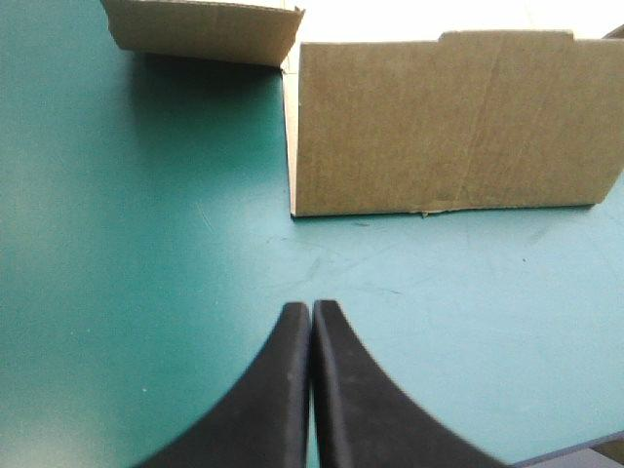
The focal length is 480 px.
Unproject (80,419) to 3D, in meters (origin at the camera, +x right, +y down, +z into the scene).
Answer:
(-0.102, 0.094, 0.218)

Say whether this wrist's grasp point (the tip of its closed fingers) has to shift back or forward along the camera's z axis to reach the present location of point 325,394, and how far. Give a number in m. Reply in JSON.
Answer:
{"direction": "back", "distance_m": 0.036}

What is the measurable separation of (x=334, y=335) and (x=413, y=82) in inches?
5.98

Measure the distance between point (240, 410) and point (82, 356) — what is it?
0.189 metres

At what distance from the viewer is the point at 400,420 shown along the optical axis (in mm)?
69

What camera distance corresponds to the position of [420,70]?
213 mm

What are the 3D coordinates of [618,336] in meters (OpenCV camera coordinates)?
(0.160, 0.065, 0.251)

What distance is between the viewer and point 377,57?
0.206 m

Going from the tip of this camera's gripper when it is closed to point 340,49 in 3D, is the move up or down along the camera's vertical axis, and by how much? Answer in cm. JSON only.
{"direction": "up", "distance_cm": 9.9}

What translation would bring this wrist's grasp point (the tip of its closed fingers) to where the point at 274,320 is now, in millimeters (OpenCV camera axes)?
(-18, 24, 122)

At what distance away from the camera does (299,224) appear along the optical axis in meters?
0.266

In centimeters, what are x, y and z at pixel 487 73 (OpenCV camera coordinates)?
(8.0, -6.1, 21.8)

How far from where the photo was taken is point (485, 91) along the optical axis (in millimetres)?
224

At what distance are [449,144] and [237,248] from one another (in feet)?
0.402

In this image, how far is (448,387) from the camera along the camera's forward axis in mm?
234

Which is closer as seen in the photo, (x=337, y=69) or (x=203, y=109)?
(x=337, y=69)

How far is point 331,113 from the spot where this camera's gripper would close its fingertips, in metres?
0.129

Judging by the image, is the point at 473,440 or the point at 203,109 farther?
the point at 203,109

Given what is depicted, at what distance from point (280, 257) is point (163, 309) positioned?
0.064 meters

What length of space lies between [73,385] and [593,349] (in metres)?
0.253

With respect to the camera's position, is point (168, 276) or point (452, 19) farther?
point (452, 19)

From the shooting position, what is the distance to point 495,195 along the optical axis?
27.3 cm

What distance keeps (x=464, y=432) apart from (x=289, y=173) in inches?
6.29

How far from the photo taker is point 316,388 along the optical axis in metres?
0.100

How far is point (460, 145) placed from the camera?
0.806 ft
